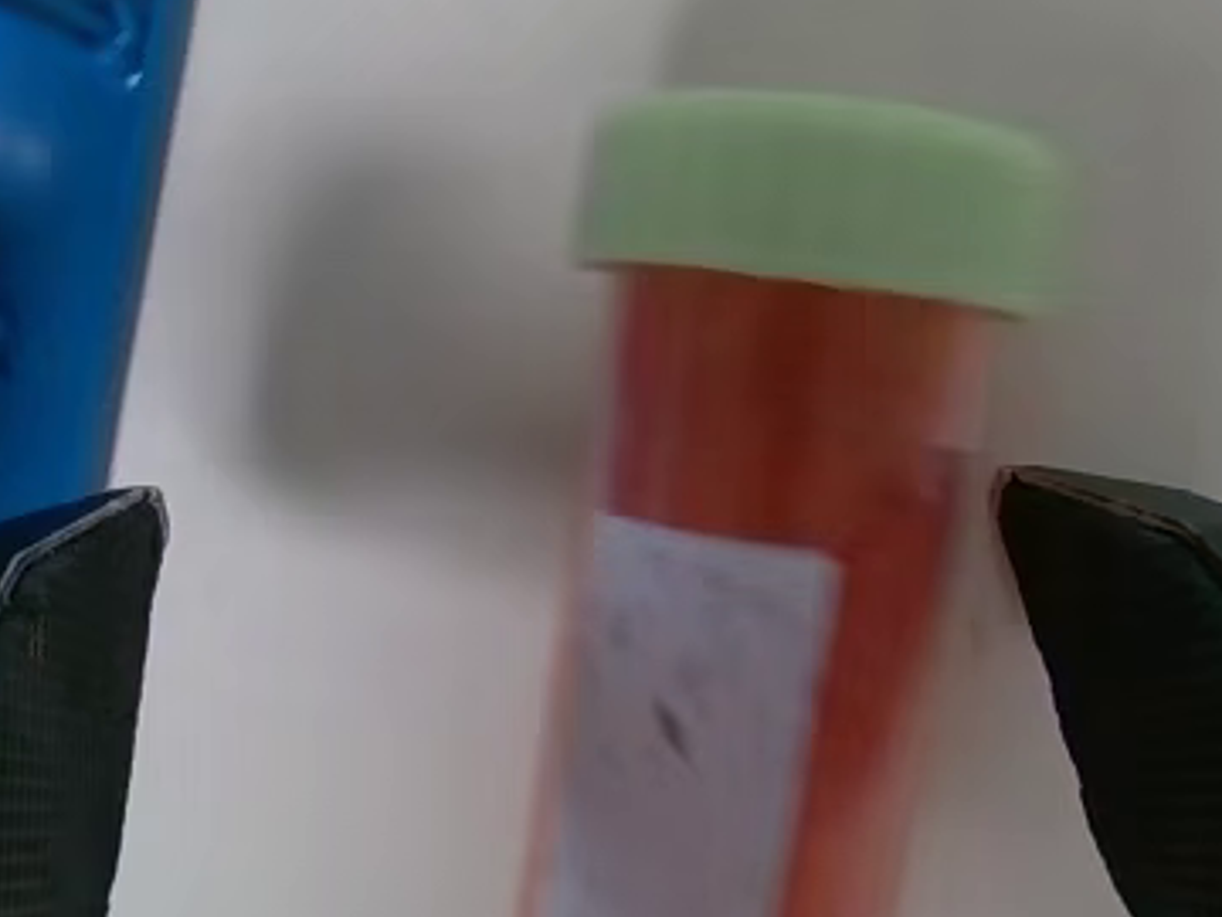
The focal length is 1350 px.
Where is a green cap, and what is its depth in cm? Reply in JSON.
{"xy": [792, 188], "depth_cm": 8.8}
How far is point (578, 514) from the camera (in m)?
0.116
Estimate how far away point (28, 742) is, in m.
0.077
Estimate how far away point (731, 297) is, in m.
0.092
